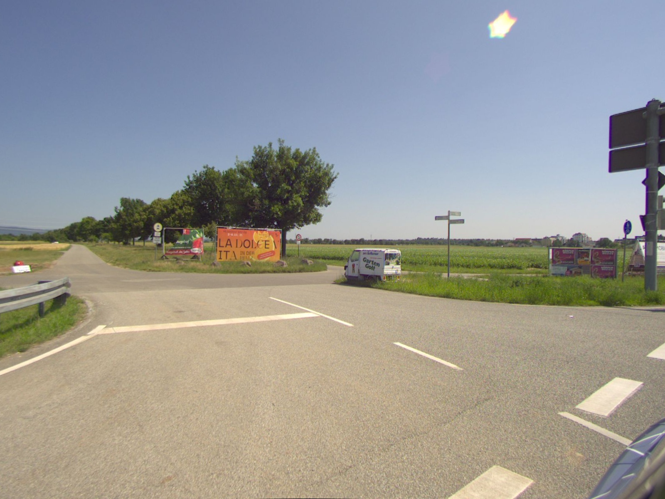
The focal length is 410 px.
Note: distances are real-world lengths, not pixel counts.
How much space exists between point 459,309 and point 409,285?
486 cm

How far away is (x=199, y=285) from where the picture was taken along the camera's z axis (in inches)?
626

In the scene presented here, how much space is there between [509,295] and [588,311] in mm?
2420

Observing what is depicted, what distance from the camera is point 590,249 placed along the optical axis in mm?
23612

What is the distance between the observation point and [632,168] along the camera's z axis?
15.5m

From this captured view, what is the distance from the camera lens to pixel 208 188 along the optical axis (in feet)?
191

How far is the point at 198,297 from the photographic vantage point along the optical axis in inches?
466

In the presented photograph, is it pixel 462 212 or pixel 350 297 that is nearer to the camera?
pixel 350 297

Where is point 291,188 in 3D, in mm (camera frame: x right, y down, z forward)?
(-3960, -5615, 39183)

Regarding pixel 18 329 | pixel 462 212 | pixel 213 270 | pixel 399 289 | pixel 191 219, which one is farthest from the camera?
pixel 191 219

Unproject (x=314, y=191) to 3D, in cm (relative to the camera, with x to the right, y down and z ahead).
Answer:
(-174, -523, 3850)

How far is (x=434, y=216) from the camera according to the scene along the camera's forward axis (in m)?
21.2

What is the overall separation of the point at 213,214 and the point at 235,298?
4637cm

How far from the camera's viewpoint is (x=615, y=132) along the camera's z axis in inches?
629

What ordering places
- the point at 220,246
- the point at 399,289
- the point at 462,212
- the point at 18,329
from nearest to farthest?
the point at 18,329, the point at 399,289, the point at 462,212, the point at 220,246

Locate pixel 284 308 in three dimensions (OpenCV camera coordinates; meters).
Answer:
(-1.17, 1.37, 9.89)

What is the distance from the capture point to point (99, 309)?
9.01m

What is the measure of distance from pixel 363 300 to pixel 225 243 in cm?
2113

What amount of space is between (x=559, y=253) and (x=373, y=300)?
16525 mm

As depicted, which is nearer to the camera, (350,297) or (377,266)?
(350,297)

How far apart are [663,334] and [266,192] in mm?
33504

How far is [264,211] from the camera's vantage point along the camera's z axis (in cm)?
3823
